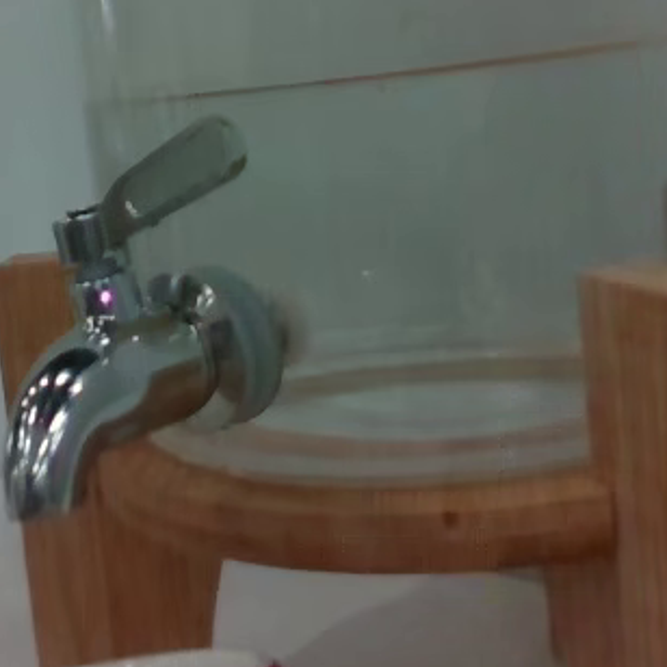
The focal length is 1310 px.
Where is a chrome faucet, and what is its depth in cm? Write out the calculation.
Position in the image: (115, 386)
Edge pixels: (69, 212), (174, 423)
Apparent size = sqrt((174 - 69)**2 + (423 - 212)**2) = 236 px
Actual size ~ 4.5 cm
Distance from the camera = focal length * actual size / apparent size = 1310 * 4.5 / 236 = 25.0 cm
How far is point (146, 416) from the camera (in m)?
0.247
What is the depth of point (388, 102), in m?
0.251
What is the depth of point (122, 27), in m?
0.275
